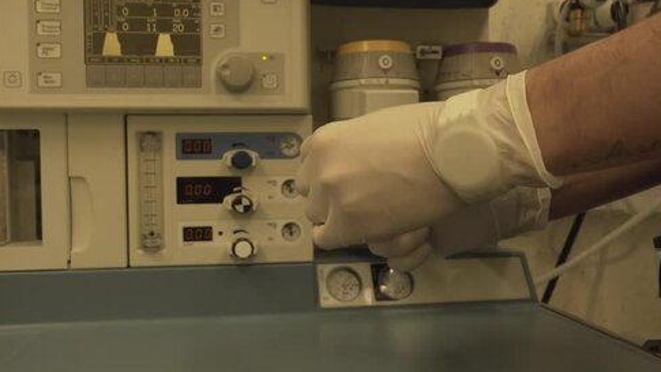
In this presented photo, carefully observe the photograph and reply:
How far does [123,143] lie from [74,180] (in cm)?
9

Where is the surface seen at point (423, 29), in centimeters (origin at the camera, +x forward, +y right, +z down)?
(116, 18, -31)

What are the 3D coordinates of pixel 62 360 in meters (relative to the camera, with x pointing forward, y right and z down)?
(0.69, -0.32, 0.21)

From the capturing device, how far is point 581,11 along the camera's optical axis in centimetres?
125

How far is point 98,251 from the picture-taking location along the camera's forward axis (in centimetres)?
84

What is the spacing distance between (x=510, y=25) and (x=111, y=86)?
934mm

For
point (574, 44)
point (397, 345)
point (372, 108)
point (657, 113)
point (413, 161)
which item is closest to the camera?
point (657, 113)

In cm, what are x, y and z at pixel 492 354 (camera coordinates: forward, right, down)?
(73, 20, 21)

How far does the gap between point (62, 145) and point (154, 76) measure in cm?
17

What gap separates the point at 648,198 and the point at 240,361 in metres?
1.06

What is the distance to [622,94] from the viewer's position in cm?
44

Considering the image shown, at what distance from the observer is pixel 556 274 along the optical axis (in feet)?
4.17

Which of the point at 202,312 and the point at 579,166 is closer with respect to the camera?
the point at 579,166

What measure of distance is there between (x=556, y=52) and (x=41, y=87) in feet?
3.36

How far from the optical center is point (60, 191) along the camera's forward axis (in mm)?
833

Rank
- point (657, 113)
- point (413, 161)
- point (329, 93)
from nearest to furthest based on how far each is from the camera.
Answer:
point (657, 113) < point (413, 161) < point (329, 93)

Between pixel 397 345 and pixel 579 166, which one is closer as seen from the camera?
pixel 579 166

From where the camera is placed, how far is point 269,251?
891 mm

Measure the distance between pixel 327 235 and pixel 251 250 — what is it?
0.20 metres

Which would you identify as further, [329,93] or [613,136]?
[329,93]

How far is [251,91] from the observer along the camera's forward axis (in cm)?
84

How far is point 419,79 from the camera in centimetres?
101

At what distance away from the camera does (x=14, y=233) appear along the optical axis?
90 cm
